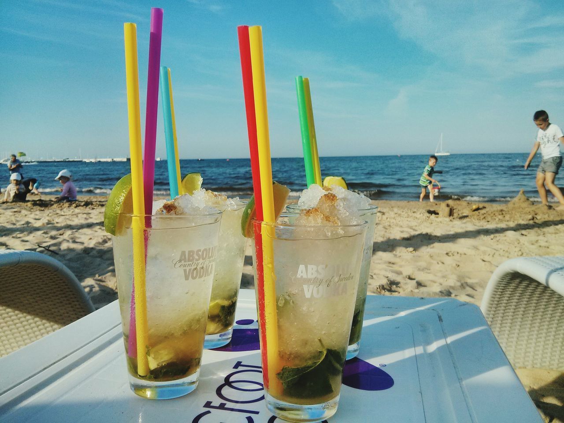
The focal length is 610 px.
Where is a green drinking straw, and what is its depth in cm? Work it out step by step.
Pixel: (304, 132)
Opposite edges: (299, 76), (309, 186)
Apparent span = √((309 - 299)² + (186 - 76)²) = 110 px
Actual span ≈ 8.8 cm
Depth = focal length · actual span / apparent span = 610 · 8.8 / 110 = 48.8 cm
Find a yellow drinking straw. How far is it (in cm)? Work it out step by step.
Pixel: (265, 201)
Opposite edges: (257, 26), (274, 387)
Apparent span = √((274 - 257)² + (387 - 26)²) = 361 px
Actual span ≈ 23.4 cm
Depth = focal length · actual span / apparent span = 610 · 23.4 / 361 = 39.5 cm
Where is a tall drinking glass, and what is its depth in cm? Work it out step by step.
Pixel: (168, 299)
Opposite edges: (161, 398), (173, 216)
Apparent span = √((173 - 161)² + (398 - 216)²) = 182 px
Actual span ≈ 12.8 cm
Depth = focal length · actual span / apparent span = 610 · 12.8 / 182 = 42.9 cm
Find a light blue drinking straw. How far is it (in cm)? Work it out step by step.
Pixel: (168, 131)
Opposite edges: (162, 66), (173, 197)
Apparent span = √((173 - 162)² + (197 - 66)²) = 131 px
Actual span ≈ 10.8 cm
Depth = focal length · actual span / apparent span = 610 · 10.8 / 131 = 50.3 cm
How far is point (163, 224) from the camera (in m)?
0.414
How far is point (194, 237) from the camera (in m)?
0.425
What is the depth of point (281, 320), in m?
0.400
